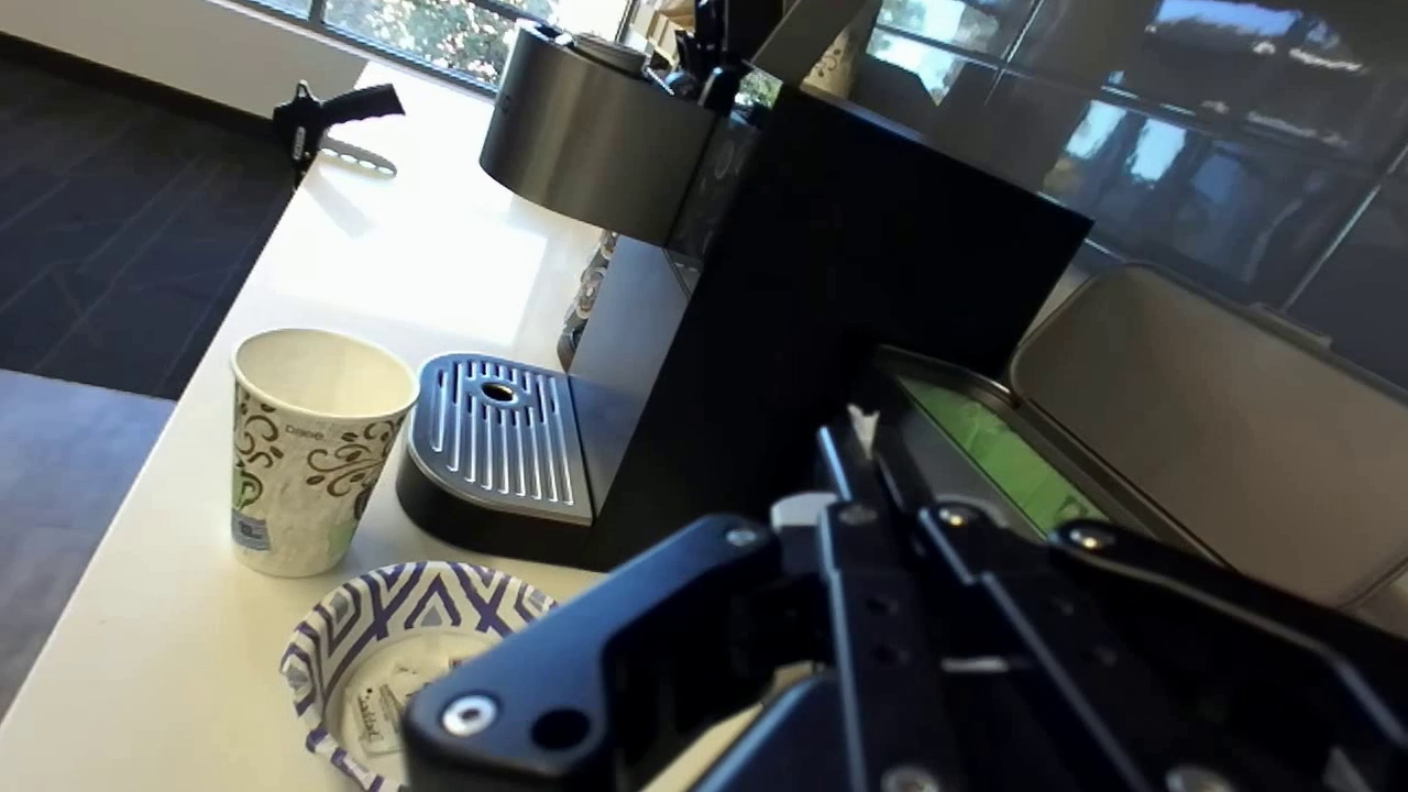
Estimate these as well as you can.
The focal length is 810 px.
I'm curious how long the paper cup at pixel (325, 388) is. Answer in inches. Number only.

5.1

